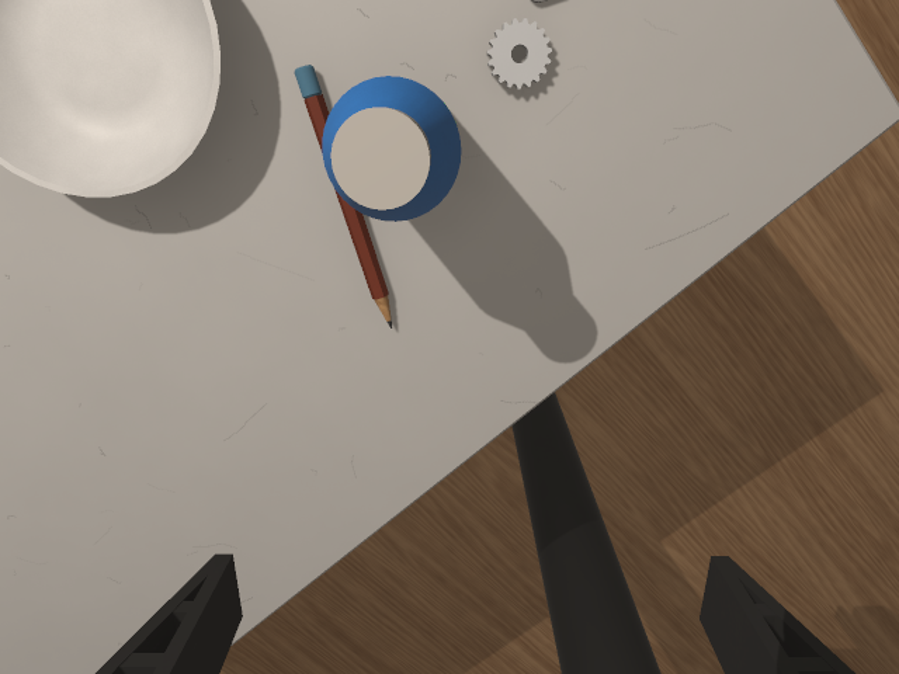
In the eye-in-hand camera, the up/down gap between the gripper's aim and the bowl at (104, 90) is 94 millimetres up.
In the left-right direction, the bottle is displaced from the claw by 22 millimetres to the left.
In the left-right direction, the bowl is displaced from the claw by 172 millimetres to the left.
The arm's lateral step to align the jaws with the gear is 32 millimetres to the right.
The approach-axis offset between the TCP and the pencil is 217 millimetres.
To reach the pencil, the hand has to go left.
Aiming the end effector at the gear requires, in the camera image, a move up.
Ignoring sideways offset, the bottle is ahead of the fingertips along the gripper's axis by 100 millimetres.
